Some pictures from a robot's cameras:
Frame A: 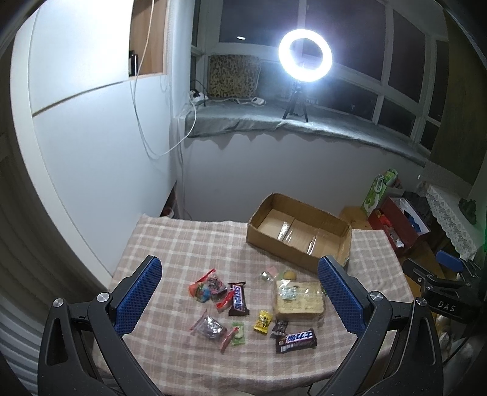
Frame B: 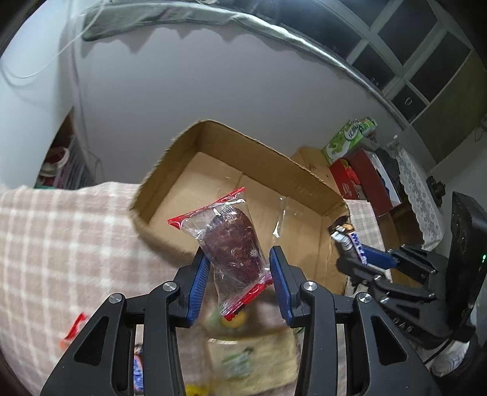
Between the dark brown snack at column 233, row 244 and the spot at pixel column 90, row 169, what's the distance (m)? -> 0.908 m
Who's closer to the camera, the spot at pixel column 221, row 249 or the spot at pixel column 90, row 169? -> the spot at pixel column 221, row 249
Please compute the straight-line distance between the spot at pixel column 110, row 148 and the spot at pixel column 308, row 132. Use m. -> 0.851 m
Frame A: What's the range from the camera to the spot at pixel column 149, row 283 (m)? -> 0.090 m
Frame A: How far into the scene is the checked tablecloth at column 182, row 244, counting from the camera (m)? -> 0.457 m
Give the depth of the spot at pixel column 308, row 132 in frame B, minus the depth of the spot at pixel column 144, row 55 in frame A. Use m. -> 0.253 m
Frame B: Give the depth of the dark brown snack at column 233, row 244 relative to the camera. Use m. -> 0.105 m
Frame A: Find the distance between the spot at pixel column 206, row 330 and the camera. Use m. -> 0.295 m
